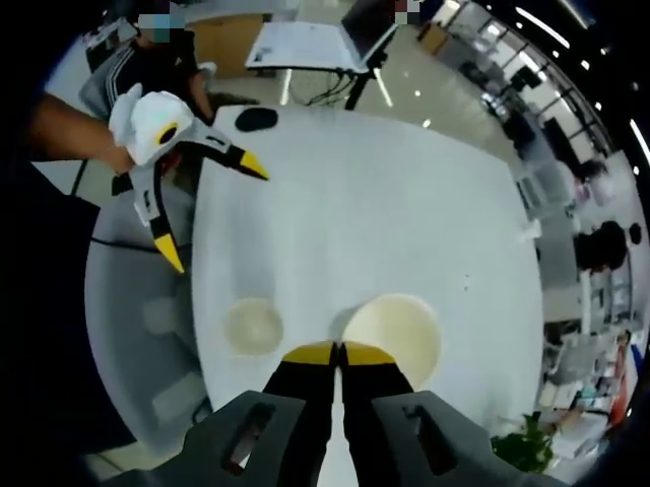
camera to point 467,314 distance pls 44.7cm.
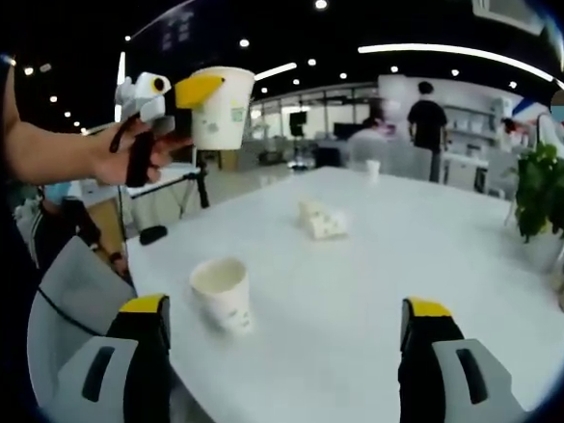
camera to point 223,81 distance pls 15.1cm.
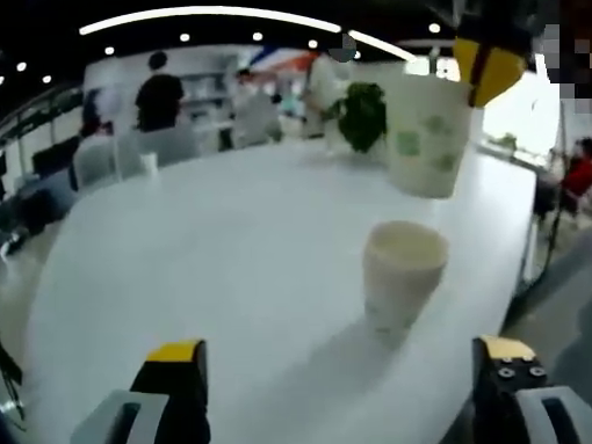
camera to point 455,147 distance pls 13.0cm.
